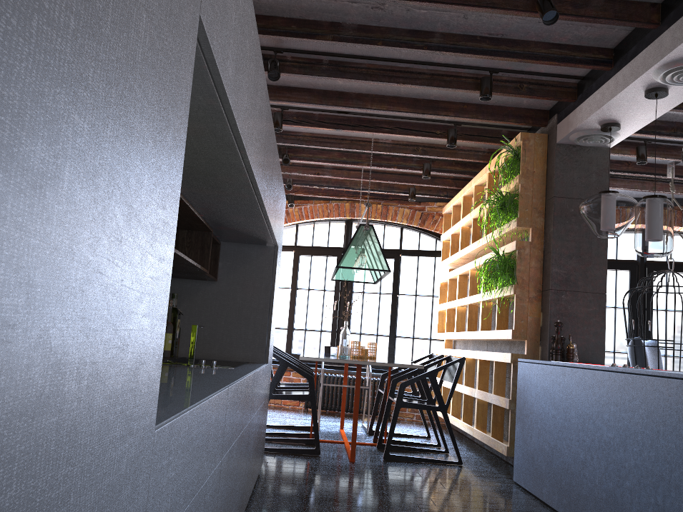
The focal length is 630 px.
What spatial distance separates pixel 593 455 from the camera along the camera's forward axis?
10.3 ft

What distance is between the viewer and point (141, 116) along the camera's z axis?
818mm

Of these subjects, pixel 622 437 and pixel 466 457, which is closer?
pixel 622 437

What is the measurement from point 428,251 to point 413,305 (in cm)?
3759

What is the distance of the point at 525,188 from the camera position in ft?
15.5

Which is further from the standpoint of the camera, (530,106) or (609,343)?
(609,343)

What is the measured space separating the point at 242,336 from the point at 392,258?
14.0ft

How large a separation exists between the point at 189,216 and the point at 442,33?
6.24ft

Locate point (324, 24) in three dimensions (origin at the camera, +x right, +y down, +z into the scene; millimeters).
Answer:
(-101, -1359, 3744)

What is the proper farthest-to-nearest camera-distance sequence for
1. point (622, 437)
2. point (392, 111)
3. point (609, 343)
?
point (609, 343) > point (392, 111) > point (622, 437)

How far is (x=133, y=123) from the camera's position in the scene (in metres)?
0.78

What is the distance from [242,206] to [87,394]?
2114mm

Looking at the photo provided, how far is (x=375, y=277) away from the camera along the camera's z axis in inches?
243

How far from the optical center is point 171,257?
1044 millimetres

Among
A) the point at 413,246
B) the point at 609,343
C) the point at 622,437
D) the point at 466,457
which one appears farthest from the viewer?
the point at 413,246

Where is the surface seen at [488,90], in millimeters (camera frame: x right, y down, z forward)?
(960, -1086, 4173)

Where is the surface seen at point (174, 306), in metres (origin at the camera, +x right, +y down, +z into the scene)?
(-0.97, 0.29, 3.67)

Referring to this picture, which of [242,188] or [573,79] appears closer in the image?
[242,188]

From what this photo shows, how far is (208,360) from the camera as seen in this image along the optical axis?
140 inches

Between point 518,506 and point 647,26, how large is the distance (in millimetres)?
2717

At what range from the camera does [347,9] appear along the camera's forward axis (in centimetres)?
361

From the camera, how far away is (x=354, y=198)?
307 inches

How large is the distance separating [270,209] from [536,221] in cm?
242
